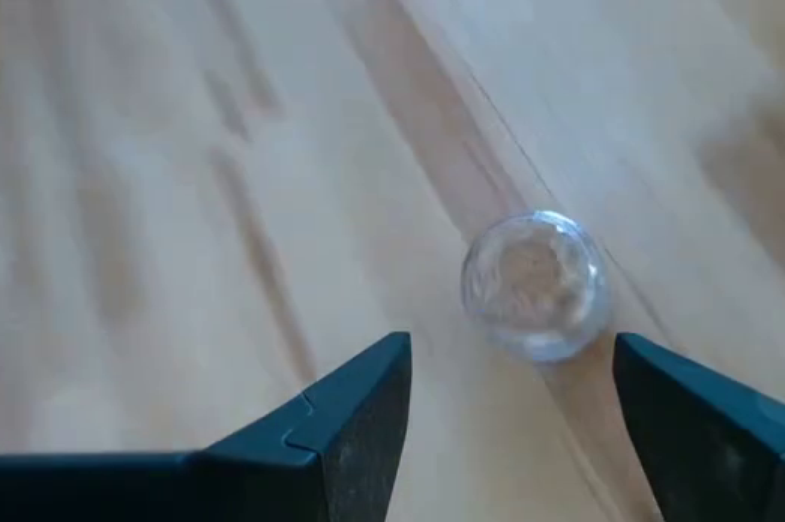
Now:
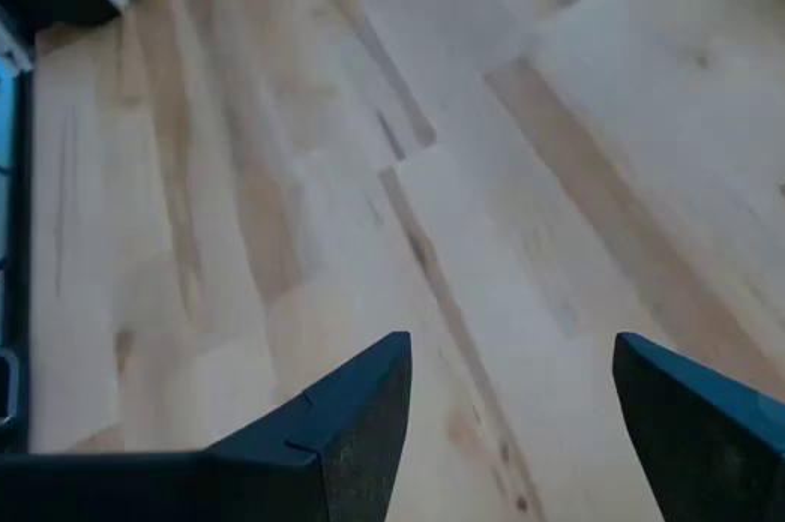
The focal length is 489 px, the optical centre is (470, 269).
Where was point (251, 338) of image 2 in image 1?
[93, 378]
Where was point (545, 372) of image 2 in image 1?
hidden
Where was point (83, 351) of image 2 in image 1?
out of view
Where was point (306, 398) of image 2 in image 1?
on the gripper
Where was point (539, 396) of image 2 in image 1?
hidden
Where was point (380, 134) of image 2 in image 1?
[212, 101]
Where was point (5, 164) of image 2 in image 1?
out of view
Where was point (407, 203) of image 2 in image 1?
[244, 197]
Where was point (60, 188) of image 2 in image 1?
out of view
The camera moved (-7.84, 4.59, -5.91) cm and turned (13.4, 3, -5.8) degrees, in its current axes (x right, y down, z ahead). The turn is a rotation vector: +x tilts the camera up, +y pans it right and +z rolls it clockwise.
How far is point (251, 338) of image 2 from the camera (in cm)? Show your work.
In image 1: (93, 378)
Lens distortion: small
With the camera's turn undone = (93, 378) rotated by (-13.4, -3, 5.8) degrees = (2, 468)
Shift in x = 2 - 251 = -249 px
Pixels from centre = 2 - 470 = -468 px
Depth = (focal length * move right - pixels from centre * move ahead) / shift = (489 * (-7.84) - (-468) * (-5.91)) / (-249) = (-3833.76 - 2765.88) / (-249) = -6599.64 / (-249) = 26.5 cm
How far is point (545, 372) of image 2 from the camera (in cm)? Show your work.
In image 1: hidden, so can't triangulate
Depth by eye ≈ 22.3 cm
